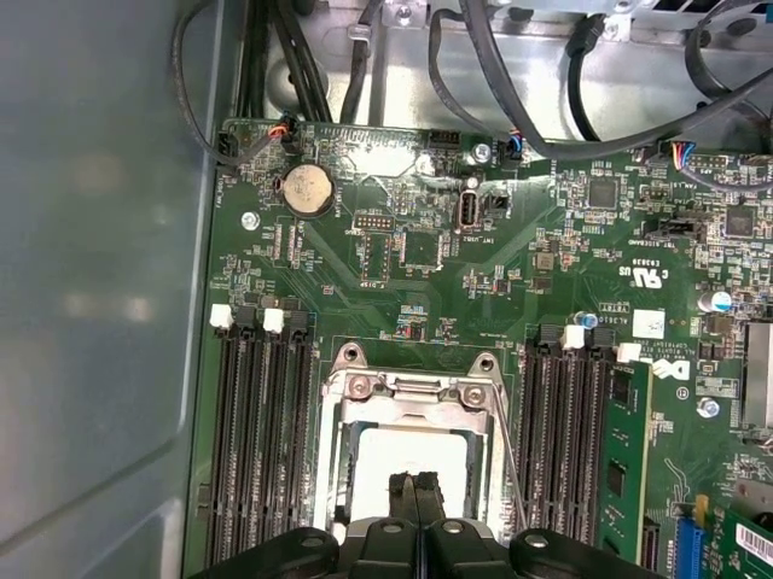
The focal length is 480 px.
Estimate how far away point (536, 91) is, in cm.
21.4
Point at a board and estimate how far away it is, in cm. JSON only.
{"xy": [384, 274], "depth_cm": 19.9}
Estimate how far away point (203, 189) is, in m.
0.195
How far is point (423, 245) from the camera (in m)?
0.199
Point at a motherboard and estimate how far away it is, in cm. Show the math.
Position in the image: (468, 308)
Edges: (202, 350), (749, 352)
Size in the image = sqrt((749 - 202)^2 + (352 - 350)^2) = 547 px
Real size ≈ 22.7 cm
Depth = focal length * real size / size in the image = 480 * 22.7 / 547 = 19.9 cm
